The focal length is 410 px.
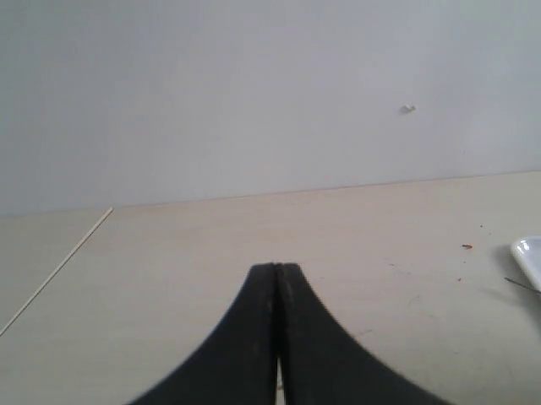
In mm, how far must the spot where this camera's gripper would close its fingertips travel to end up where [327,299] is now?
345

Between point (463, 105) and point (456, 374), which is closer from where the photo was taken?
point (456, 374)

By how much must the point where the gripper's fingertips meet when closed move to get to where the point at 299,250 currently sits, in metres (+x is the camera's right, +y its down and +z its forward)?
(0.039, 0.055, 0.424)

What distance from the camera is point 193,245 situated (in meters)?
0.589

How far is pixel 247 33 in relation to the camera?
0.590m

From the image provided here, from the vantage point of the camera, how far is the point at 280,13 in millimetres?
576

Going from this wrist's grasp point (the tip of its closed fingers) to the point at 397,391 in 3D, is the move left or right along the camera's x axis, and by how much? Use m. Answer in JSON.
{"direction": "right", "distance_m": 0.017}

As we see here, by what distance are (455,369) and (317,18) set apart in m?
0.455

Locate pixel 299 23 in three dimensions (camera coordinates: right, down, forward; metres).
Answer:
(0.043, -0.223, 0.582)

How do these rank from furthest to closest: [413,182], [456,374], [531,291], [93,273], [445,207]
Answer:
[413,182] → [445,207] → [93,273] → [531,291] → [456,374]

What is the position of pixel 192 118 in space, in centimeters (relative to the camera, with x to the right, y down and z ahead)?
(-12.0, -10.2, 65.5)

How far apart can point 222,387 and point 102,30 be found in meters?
0.632

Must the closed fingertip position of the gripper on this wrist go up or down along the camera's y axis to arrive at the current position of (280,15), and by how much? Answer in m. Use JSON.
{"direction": "up", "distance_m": 0.264}

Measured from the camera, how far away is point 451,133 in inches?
25.71

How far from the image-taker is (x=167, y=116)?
65.4 cm

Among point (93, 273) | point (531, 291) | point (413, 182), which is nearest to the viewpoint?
point (531, 291)

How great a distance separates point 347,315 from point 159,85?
1.403 ft

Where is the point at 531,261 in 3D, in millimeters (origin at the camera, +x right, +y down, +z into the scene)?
(287, 86, 459)

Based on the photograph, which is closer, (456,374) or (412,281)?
(456,374)

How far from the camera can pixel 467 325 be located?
0.391m

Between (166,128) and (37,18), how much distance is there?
23.0 centimetres

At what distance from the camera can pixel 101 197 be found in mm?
733

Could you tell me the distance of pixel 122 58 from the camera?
614 millimetres

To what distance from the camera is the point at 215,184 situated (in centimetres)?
71.1

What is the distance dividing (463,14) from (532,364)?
44.3 centimetres

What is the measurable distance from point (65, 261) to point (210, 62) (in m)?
0.352

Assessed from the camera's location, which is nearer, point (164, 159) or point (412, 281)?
point (412, 281)
